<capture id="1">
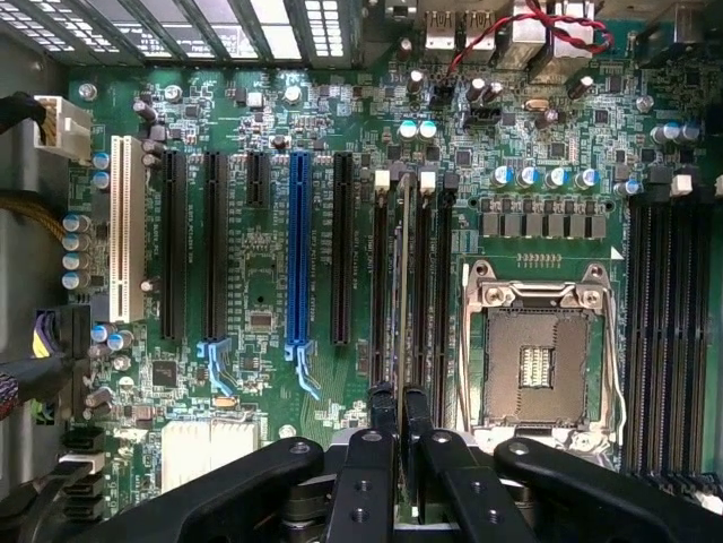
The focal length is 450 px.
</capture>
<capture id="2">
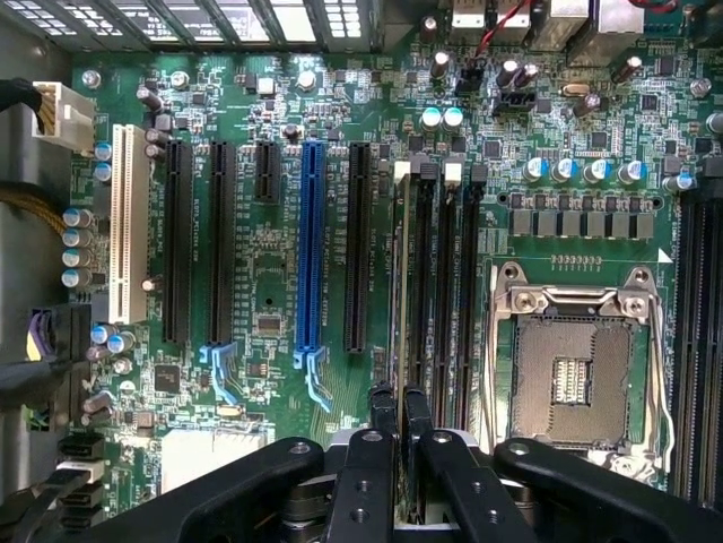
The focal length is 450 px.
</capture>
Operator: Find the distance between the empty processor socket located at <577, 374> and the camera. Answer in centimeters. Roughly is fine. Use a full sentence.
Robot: Along the camera's viewing axis, the empty processor socket located at <577, 374> is 19 cm out.
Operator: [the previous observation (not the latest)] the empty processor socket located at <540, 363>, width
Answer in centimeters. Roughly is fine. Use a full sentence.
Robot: The empty processor socket located at <540, 363> is approximately 5 cm in width.
